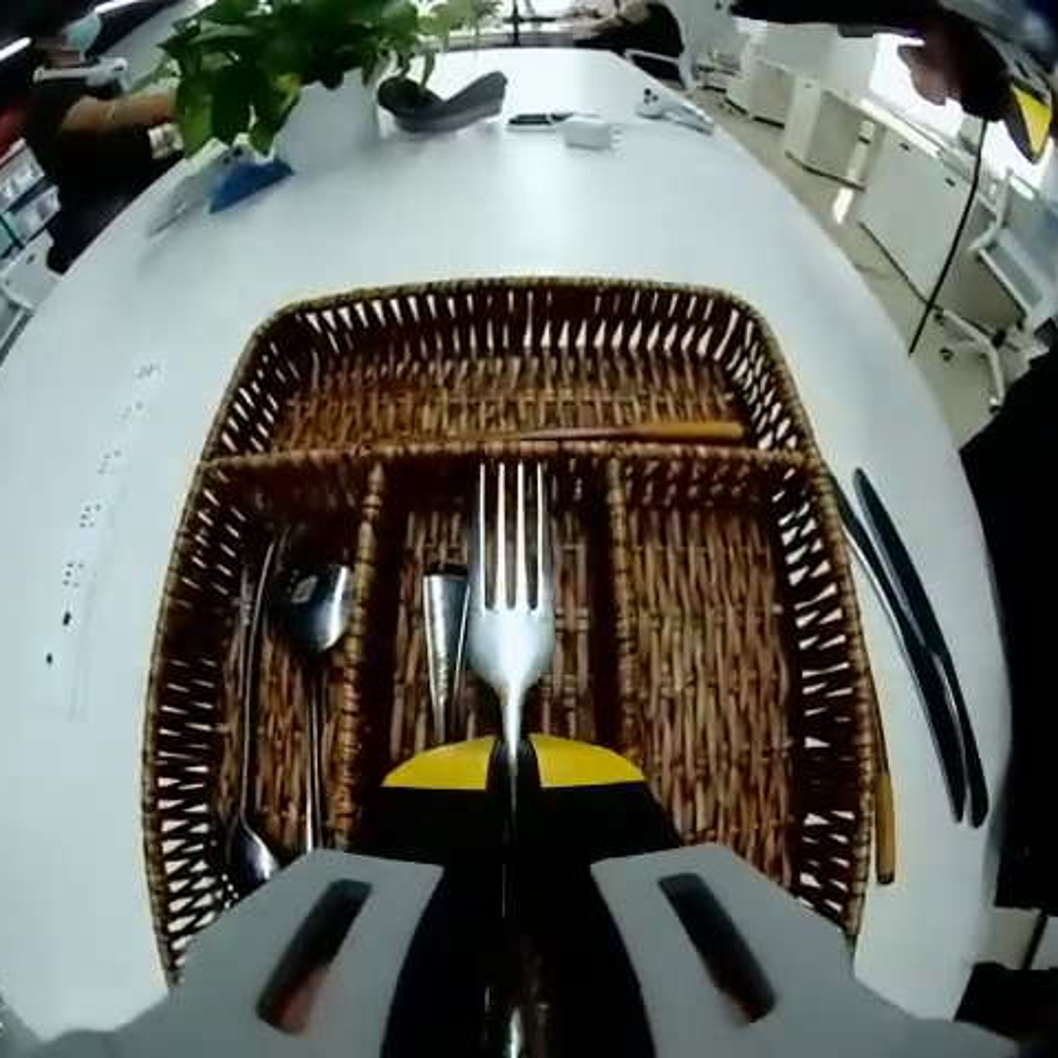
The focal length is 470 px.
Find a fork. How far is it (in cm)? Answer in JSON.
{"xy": [510, 627], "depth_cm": 13.1}
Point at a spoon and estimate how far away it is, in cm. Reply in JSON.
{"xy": [314, 607], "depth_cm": 17.8}
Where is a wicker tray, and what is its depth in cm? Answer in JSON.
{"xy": [706, 651], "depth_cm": 16.8}
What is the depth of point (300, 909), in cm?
4.6
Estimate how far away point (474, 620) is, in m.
0.135
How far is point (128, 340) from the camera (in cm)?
30.8
